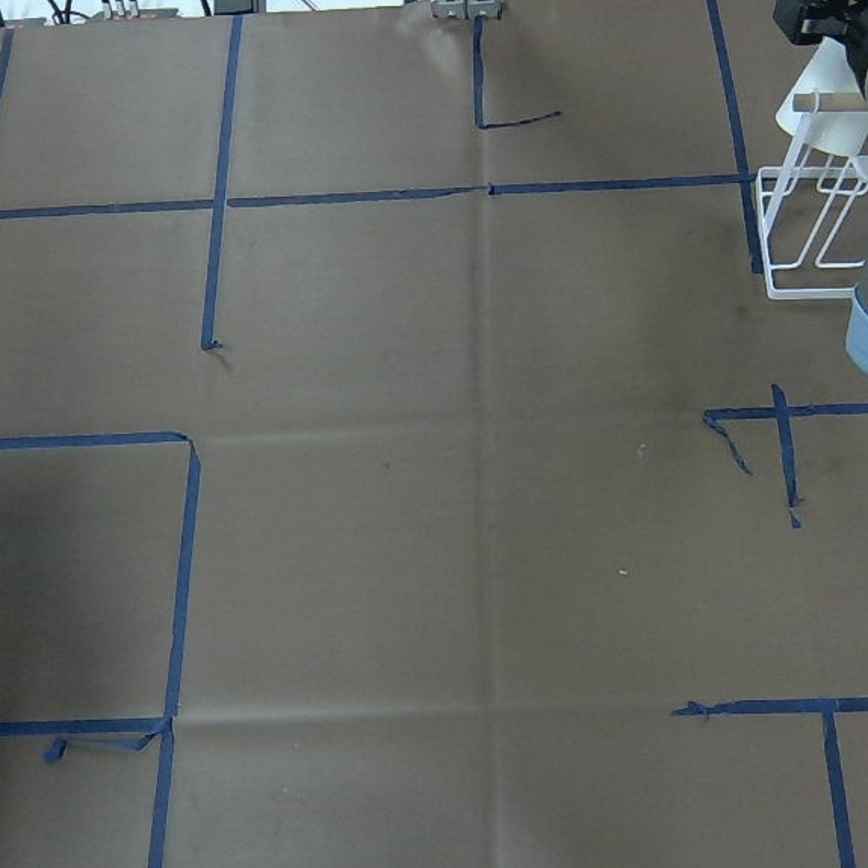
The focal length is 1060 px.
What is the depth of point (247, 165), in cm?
100.4
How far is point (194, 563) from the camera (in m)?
0.846
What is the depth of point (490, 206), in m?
0.978
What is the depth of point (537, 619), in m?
0.813
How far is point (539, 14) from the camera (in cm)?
106.5
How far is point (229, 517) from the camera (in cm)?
86.6
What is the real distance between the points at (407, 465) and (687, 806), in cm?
33.9
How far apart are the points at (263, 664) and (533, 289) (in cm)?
39.5
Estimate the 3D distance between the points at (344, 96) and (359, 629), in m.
0.535
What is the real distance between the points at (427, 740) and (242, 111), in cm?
63.4
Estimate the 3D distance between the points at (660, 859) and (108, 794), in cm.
40.2
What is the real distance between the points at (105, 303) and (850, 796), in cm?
73.6
